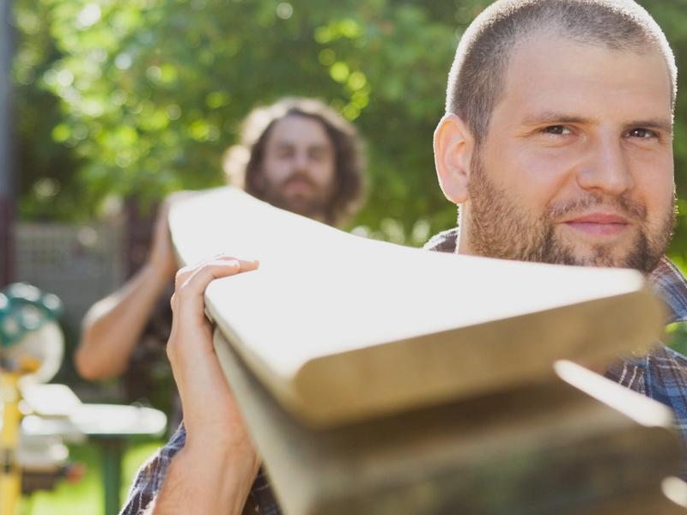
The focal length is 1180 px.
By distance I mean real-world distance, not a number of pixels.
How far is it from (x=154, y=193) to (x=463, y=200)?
20.7ft

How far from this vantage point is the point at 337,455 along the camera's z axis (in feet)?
1.20

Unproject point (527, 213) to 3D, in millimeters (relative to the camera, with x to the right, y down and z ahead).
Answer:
(165, -40, 1091)

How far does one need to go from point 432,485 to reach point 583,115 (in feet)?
2.41

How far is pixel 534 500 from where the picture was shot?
36 centimetres

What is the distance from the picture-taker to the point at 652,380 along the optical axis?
118 cm

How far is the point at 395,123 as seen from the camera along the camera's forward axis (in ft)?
22.3

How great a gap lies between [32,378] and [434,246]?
125 inches

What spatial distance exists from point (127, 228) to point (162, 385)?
1.62m

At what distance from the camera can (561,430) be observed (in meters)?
0.36

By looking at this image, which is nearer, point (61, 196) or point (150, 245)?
point (150, 245)

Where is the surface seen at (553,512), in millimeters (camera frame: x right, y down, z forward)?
(62, 77, 363)

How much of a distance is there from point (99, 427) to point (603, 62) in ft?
11.8

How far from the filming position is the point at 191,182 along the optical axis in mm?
7193

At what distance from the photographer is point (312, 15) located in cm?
626

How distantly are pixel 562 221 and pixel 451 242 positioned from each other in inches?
14.0

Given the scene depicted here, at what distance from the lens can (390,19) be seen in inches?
245

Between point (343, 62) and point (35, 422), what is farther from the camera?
point (343, 62)

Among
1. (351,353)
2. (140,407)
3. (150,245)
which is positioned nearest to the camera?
(351,353)

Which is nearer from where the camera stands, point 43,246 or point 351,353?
point 351,353

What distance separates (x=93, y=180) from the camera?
26.0 feet

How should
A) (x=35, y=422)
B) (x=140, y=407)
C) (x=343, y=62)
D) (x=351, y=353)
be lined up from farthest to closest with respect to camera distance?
(x=343, y=62)
(x=140, y=407)
(x=35, y=422)
(x=351, y=353)

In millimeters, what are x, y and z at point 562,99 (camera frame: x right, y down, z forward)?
(188, -137, 1053)
